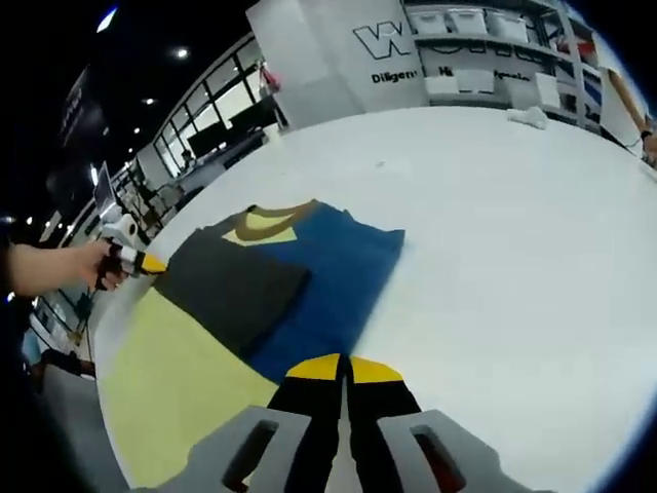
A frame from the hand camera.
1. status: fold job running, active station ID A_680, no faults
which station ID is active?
The active station ID is A_680.
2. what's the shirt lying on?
It's lying on a white table.
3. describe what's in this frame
A wrist-style camera view of a partly folded multicolored shirt on a white table, with a gripper in front, a hand holding a yellow-tipped tool at the left, and an office or lab space behind.
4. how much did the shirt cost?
Can't tell from a photo.
5. Estimate how far the pale yellow template at x=175, y=385 lies from the point at x=329, y=282 in the physical scene. [m]
0.180 m
